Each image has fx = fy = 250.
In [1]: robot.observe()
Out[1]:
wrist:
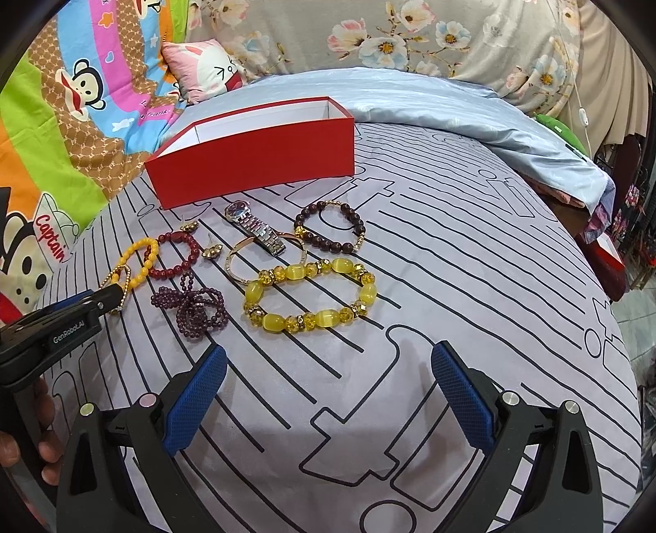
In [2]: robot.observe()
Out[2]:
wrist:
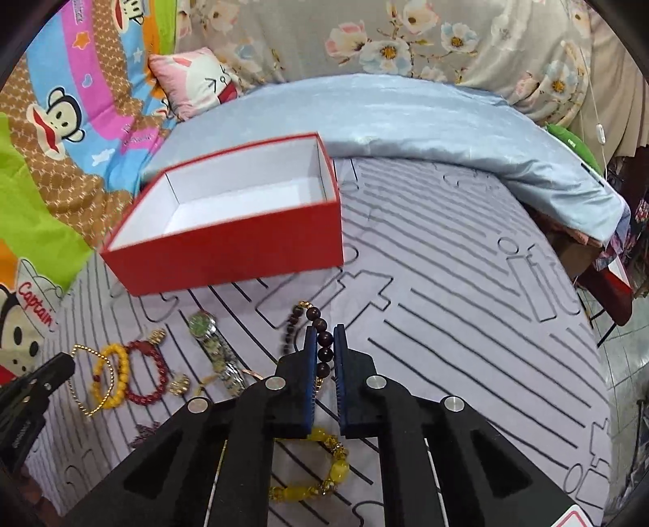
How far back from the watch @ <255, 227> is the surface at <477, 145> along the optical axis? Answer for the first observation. About 16.9 cm
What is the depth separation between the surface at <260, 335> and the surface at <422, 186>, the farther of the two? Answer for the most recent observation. About 11.5 cm
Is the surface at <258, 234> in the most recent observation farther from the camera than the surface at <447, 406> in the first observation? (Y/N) Y
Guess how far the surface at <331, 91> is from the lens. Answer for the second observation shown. About 70.4 cm
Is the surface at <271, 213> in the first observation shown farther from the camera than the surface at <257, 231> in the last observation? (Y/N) Y
